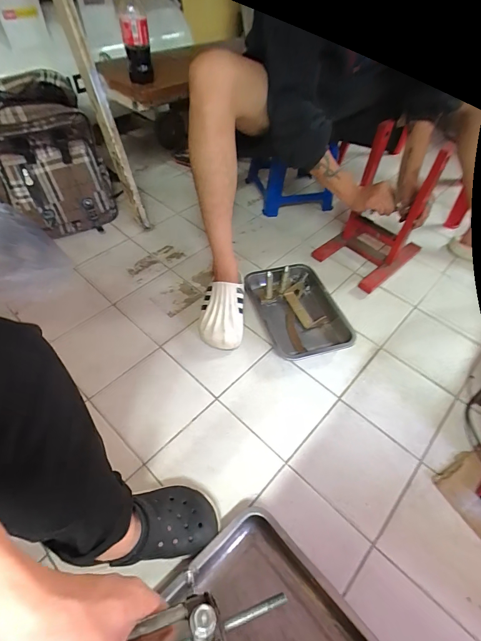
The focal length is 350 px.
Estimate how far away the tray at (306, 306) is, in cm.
93.4
